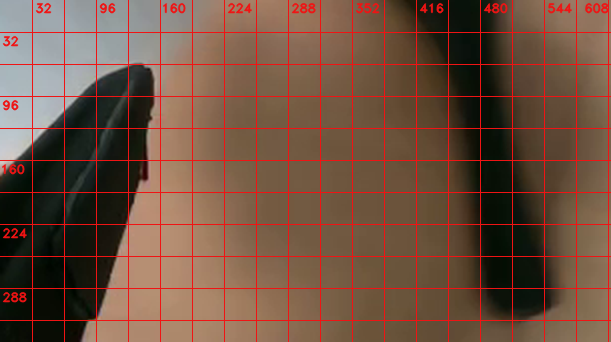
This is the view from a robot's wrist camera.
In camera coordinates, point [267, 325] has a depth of 221 millimetres.
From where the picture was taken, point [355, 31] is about 237 millimetres away.
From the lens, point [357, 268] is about 226 millimetres away.
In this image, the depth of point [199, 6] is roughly 238 millimetres.
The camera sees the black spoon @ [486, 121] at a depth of 212 millimetres.
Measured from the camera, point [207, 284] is 226 millimetres away.
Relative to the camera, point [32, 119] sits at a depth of 215 millimetres.
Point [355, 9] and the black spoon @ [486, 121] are 65 millimetres apart.
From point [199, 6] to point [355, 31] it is 58 millimetres.
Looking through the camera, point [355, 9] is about 238 millimetres away.
